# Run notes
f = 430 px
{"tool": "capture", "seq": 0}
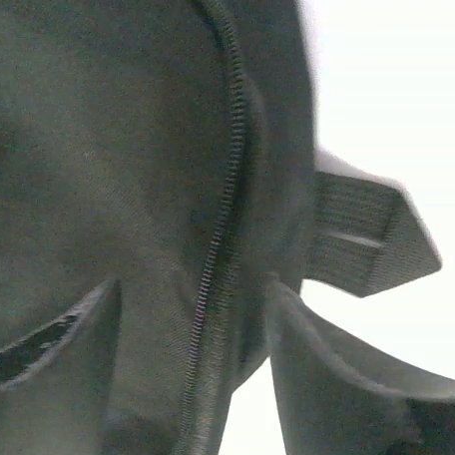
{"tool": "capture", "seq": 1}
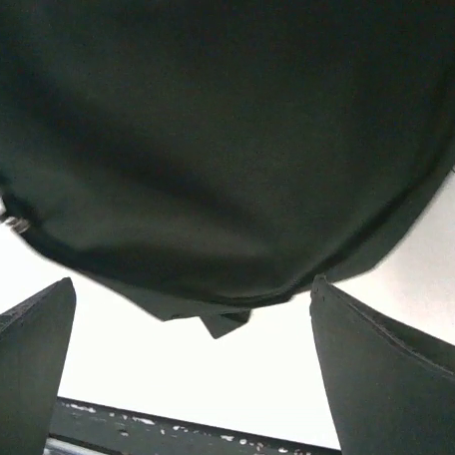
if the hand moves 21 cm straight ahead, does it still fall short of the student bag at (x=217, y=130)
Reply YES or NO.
NO
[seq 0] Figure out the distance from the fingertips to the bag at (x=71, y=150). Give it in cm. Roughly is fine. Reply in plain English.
The straight-line distance between the gripper tips and the bag at (x=71, y=150) is 10 cm.
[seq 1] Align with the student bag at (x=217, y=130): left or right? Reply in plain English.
The lateral correction needed for the student bag at (x=217, y=130) is to the right.
